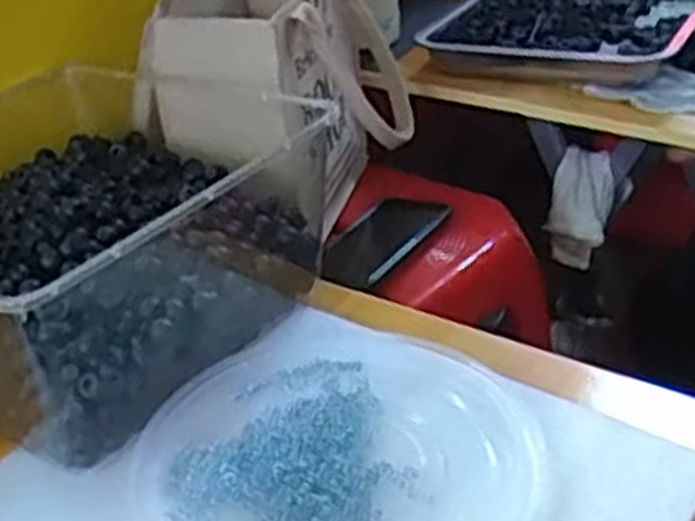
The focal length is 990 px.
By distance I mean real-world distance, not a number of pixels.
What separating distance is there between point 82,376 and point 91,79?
37.0 centimetres

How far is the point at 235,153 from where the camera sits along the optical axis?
858 mm

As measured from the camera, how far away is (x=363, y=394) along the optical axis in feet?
2.227

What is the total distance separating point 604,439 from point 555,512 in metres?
0.076

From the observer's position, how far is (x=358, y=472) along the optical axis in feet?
1.996

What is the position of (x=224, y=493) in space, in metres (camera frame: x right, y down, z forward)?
(-0.075, 0.143, 0.603)

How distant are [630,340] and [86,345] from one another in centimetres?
79.5

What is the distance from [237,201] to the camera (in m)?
0.789

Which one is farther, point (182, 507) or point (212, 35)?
point (212, 35)

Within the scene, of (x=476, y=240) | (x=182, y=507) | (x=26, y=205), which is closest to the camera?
(x=182, y=507)

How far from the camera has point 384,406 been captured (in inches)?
26.47

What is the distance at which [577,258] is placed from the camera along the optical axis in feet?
3.843

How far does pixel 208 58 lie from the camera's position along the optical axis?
829mm

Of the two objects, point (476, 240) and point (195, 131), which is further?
point (476, 240)

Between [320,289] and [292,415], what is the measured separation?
17.5cm

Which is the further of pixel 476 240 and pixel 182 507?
pixel 476 240

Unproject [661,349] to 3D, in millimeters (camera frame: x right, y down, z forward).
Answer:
(380, 108, 1214)

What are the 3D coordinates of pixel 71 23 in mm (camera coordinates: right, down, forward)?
(-278, -239, 999)

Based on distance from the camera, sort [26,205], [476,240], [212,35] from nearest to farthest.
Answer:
[26,205] < [212,35] < [476,240]

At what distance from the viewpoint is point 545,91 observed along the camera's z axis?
99.0 cm

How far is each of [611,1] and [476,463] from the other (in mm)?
682

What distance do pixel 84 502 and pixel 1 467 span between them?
72mm

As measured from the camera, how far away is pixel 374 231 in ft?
3.549
